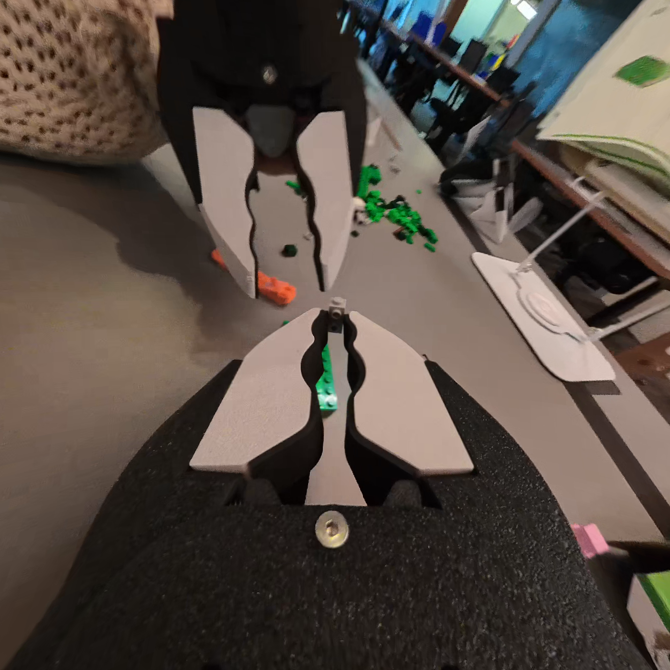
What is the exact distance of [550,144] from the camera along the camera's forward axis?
390.7 cm

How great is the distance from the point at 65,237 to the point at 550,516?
0.273 metres

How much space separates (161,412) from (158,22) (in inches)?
6.98

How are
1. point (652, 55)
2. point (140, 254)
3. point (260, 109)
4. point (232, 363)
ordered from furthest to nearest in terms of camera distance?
1. point (652, 55)
2. point (140, 254)
3. point (260, 109)
4. point (232, 363)

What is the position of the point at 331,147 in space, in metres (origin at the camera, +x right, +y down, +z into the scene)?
(-0.002, -0.098, 0.148)

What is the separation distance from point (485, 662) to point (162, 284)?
8.81 inches

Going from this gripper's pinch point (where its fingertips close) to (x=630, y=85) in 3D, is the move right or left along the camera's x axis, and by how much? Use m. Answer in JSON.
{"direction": "right", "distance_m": 0.288}

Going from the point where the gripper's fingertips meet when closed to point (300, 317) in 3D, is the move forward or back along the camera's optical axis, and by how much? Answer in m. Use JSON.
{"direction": "back", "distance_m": 0.025}

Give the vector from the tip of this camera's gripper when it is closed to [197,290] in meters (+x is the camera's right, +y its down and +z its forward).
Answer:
(-0.099, -0.022, 0.059)

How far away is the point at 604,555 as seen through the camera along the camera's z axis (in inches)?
8.33

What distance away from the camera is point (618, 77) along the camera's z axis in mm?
284

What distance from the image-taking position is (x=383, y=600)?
0.137ft

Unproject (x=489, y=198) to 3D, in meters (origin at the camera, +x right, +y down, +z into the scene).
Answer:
(0.279, -0.248, 0.509)

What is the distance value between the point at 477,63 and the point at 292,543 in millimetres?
5011

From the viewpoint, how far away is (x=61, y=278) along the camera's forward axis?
0.553 ft

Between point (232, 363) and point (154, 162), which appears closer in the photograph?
point (232, 363)

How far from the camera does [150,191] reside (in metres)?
0.239

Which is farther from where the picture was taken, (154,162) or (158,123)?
(154,162)

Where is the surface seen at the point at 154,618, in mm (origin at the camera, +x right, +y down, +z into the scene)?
(-26, 40, 40)

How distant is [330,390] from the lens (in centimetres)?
17.9

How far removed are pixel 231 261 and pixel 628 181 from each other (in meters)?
0.413

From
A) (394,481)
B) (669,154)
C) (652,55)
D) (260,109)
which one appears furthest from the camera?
(652,55)

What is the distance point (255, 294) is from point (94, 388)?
94mm

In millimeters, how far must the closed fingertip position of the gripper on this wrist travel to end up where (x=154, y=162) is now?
258

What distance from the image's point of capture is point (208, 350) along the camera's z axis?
7.09 inches

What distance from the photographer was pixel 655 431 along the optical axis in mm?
357
